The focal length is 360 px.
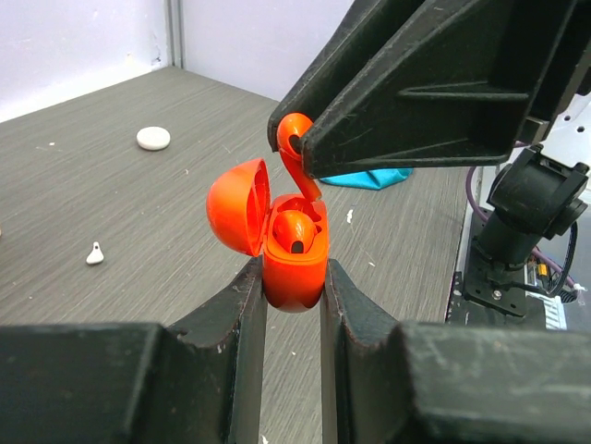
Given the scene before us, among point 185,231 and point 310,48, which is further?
point 310,48

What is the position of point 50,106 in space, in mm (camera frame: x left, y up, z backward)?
(425, 201, -620)

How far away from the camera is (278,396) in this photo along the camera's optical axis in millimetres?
307

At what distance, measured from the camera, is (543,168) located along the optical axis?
0.381 m

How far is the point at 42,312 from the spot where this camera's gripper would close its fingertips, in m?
0.305

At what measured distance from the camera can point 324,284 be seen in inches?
4.51

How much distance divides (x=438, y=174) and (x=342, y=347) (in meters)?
0.624

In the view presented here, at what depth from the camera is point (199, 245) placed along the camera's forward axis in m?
0.427

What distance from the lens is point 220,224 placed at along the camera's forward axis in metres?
0.106

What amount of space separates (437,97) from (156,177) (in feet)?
1.543

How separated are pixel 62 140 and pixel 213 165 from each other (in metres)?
0.235

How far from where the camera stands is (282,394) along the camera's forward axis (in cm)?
30.9

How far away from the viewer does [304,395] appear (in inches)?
12.23

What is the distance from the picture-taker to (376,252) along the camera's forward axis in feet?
1.512

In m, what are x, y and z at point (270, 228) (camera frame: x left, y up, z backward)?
(0.008, -0.001, -0.112)

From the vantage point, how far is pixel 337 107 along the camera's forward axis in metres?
0.106

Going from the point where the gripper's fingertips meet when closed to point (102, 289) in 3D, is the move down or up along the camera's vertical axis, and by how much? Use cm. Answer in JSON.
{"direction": "down", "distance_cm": 4.9}

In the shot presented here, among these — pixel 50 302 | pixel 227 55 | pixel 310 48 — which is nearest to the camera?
pixel 50 302

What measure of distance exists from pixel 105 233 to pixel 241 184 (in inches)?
14.73

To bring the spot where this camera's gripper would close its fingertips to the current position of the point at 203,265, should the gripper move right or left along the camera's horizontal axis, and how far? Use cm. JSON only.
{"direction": "left", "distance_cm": 10.0}

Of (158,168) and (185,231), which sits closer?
(185,231)

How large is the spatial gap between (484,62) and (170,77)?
805mm

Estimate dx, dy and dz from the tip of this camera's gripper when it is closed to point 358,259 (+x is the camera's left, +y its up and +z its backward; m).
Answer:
(-0.080, -0.028, -0.298)

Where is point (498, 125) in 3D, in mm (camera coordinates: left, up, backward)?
(-72, 35, -128)

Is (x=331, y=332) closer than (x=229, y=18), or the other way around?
(x=331, y=332)

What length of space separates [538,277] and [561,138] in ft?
0.634

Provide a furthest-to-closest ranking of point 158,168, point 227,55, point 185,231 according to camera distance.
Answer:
point 227,55
point 158,168
point 185,231
